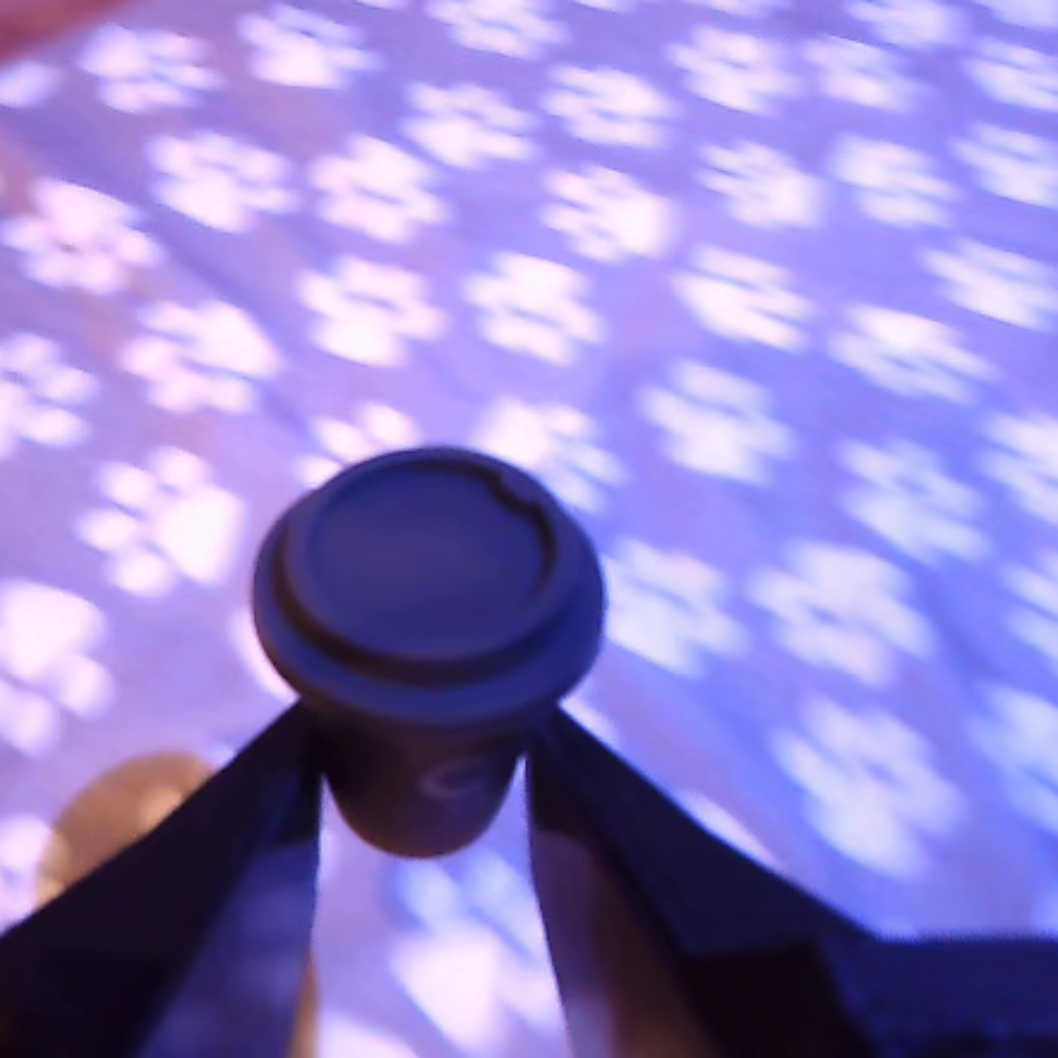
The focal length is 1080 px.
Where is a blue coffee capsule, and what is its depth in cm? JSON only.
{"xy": [425, 629], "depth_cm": 9.9}
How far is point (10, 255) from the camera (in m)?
0.256
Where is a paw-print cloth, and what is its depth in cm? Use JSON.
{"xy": [800, 267], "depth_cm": 28.8}
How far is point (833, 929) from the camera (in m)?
0.076
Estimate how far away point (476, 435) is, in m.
0.249
